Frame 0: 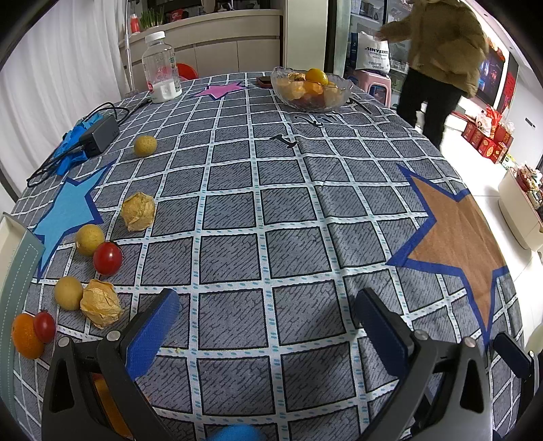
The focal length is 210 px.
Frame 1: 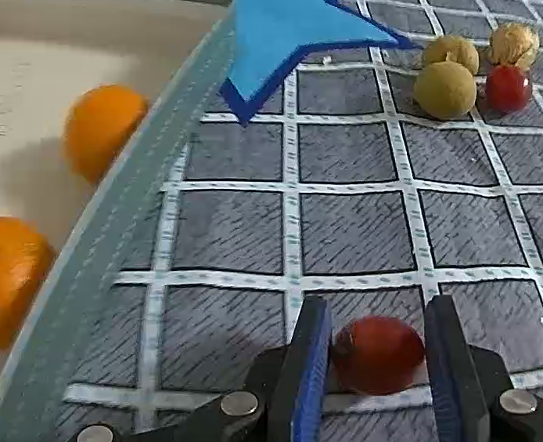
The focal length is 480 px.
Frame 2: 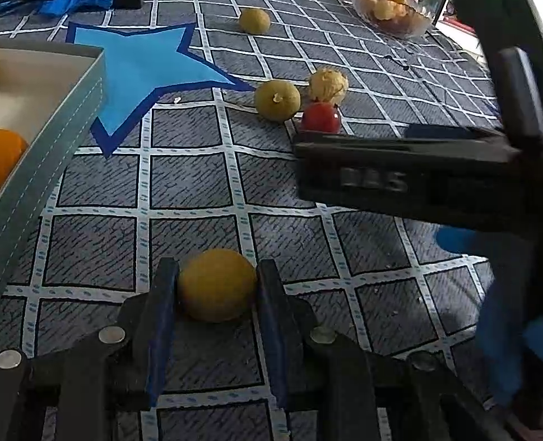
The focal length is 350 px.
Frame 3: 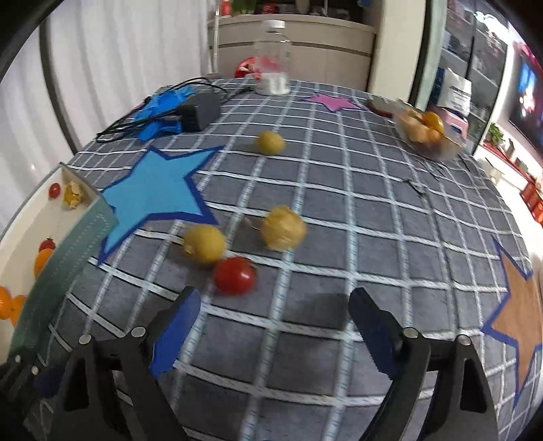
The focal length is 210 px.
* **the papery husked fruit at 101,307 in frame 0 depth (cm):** 9
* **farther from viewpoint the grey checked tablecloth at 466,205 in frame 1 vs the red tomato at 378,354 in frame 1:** grey checked tablecloth
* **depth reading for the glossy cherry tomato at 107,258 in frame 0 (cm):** 11
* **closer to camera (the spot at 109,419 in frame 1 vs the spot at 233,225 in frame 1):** spot at 109,419 in frame 1
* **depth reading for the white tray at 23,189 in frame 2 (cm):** 10
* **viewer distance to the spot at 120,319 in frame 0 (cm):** 10
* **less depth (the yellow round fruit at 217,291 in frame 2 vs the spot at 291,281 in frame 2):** yellow round fruit at 217,291 in frame 2
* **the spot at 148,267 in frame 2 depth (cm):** 13
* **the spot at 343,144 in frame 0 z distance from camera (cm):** 20
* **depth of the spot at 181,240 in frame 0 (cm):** 13
